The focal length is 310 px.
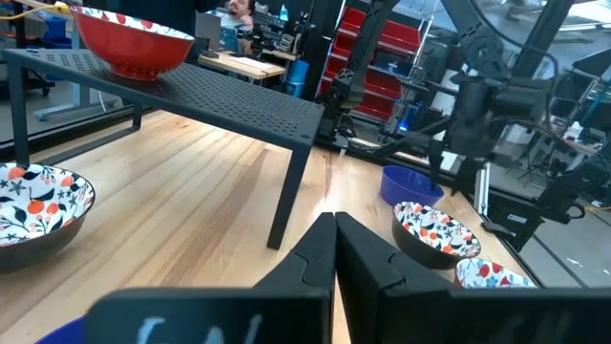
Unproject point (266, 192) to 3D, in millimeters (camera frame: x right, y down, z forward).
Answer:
(-63, 26, 476)

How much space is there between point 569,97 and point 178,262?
15.576 feet

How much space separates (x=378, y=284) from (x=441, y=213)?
17.16 inches

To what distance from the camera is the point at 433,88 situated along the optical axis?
3952 millimetres

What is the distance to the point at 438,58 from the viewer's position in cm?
383.1

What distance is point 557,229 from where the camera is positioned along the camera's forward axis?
3.29 m

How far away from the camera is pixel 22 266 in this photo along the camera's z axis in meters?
0.24

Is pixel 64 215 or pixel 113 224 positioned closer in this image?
pixel 64 215

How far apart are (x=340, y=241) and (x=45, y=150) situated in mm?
476

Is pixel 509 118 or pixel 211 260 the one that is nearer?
pixel 211 260

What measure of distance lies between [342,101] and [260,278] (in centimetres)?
48.7

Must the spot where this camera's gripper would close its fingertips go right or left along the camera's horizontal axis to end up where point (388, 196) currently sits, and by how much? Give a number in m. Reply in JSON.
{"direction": "right", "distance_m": 0.137}

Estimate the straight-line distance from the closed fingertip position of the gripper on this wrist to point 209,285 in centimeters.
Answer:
22.3

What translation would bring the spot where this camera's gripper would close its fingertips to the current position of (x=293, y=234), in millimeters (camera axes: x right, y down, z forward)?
(-29, 57, 292)

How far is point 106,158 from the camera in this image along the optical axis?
1.418 feet

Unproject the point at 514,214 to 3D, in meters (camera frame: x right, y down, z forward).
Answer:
(0.512, 0.096, 0.761)

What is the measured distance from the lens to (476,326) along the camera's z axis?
36 millimetres

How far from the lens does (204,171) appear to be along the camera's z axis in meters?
0.48

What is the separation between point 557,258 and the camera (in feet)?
8.76

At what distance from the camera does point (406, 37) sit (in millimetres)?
3743

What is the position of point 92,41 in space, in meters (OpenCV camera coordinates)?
(-0.213, -0.132, 0.301)

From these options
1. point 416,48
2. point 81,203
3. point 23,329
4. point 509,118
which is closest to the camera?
point 23,329

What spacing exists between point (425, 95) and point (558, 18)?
12.025ft

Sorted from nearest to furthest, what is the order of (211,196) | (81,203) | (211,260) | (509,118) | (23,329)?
(23,329), (81,203), (211,260), (211,196), (509,118)

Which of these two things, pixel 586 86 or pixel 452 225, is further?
pixel 586 86

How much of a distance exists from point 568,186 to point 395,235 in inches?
23.93

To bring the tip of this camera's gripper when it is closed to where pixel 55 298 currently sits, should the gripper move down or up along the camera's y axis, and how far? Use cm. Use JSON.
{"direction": "down", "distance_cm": 7.6}
